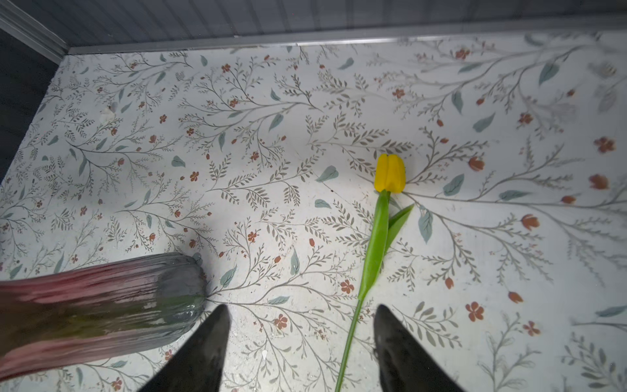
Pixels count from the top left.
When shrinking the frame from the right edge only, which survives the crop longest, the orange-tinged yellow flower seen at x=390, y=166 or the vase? the vase
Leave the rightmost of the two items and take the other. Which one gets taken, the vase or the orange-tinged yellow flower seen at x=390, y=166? the vase
